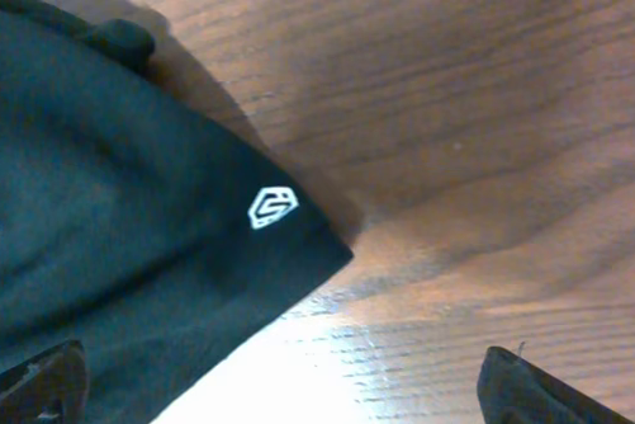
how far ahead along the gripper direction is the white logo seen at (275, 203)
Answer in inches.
approx. 2.7 inches

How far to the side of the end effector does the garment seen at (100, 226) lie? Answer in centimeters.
6.5 centimeters left

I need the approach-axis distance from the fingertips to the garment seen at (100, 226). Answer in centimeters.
approx. 6.0 centimeters

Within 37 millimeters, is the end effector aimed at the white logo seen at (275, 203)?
yes

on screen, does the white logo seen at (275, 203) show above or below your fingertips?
above

